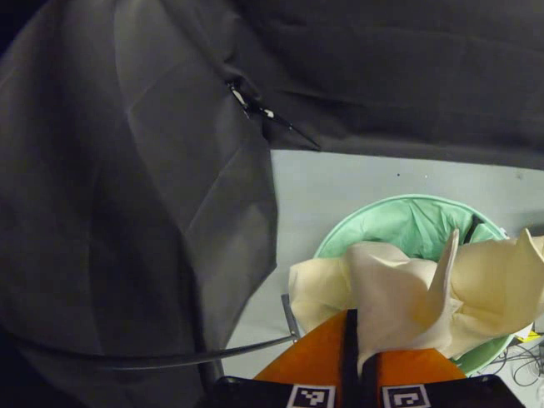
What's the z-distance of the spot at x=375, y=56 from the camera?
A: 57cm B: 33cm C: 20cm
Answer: A
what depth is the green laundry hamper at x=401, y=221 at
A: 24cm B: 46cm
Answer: B
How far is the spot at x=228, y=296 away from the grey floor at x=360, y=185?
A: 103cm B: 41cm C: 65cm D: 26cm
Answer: C
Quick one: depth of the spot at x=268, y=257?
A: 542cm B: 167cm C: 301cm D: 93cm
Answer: D
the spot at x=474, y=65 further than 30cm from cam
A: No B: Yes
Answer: B
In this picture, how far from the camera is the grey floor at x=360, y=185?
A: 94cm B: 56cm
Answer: A
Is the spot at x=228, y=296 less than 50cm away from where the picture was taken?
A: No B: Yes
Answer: A
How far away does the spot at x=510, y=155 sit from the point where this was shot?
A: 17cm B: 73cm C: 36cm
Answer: B
